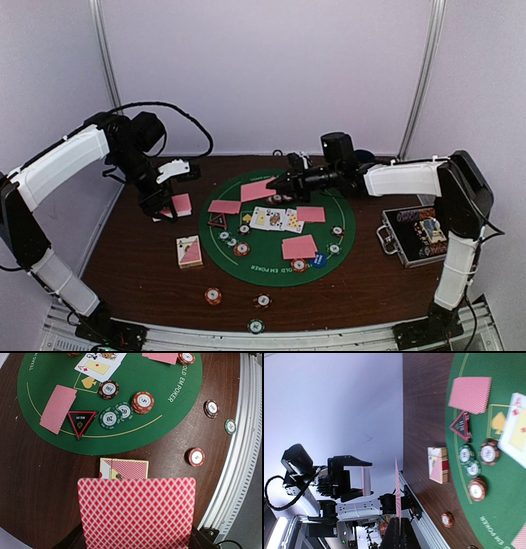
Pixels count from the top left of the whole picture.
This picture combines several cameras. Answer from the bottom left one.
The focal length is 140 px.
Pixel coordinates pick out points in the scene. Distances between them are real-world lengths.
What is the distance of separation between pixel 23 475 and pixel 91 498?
315mm

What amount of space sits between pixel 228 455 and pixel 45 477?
1.445 feet

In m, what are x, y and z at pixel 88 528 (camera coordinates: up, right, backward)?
(-0.042, -0.026, -0.067)

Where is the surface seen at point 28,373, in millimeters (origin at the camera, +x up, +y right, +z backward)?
(208, -271, -239)

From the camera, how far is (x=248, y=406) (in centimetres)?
28.5

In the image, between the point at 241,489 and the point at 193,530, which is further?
the point at 241,489

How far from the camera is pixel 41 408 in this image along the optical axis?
25.0 centimetres

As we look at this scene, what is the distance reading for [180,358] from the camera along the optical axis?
0.818 feet

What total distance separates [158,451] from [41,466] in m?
0.26

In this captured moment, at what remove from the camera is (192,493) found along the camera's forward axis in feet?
0.22

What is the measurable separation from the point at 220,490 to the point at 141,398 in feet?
0.94

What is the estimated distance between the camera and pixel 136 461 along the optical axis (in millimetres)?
255

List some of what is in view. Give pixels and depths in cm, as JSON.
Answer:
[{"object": "card box", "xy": [125, 469], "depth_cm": 25.4}, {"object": "table", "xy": [41, 487], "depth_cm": 26.4}, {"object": "triangle marker", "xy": [82, 421], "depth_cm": 24.9}]

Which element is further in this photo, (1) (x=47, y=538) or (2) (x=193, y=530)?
(1) (x=47, y=538)

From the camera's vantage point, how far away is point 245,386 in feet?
0.92

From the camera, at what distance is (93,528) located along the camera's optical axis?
0.221 feet

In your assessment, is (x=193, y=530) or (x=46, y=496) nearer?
(x=193, y=530)

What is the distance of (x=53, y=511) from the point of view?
0.883 ft
